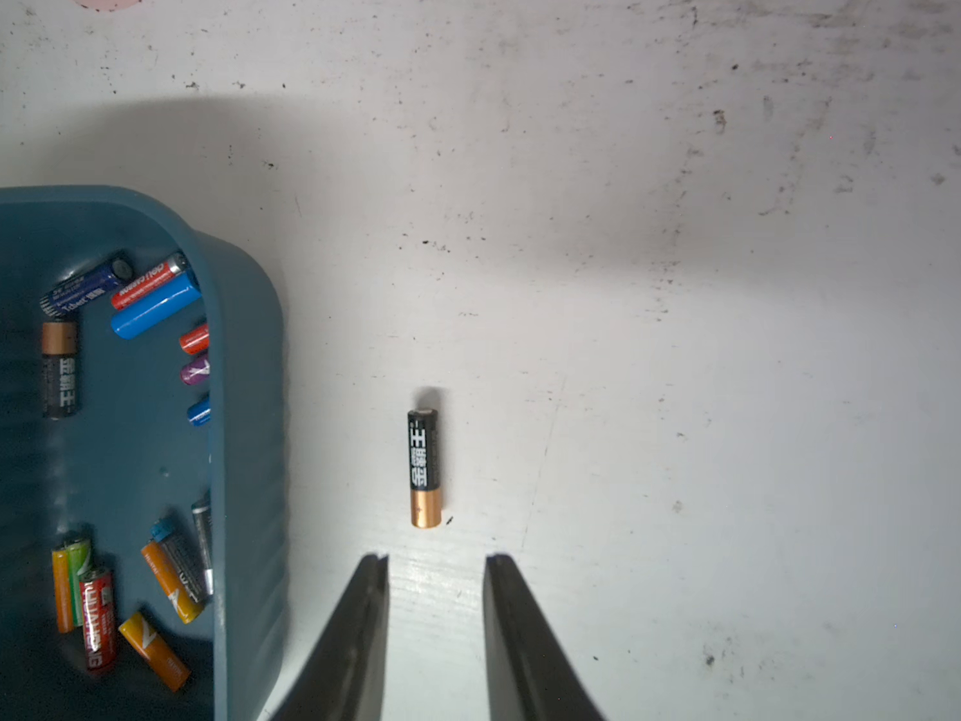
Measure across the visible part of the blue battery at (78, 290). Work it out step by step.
Actual size ≈ 5.0 cm
Opposite edges: (42, 309), (129, 265)
Size in the image = sqrt((129 - 42)^2 + (309 - 265)^2) = 97 px
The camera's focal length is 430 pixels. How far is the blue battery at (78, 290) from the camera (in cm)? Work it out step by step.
Distance = focal length * actual size / size in the image = 430 * 5.0 / 97 = 22.2 cm
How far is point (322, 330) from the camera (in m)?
0.210
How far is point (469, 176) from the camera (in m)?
0.194
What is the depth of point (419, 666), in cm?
20.9
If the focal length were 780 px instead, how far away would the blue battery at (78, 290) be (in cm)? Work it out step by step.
Distance = focal length * actual size / size in the image = 780 * 5.0 / 97 = 40.2 cm
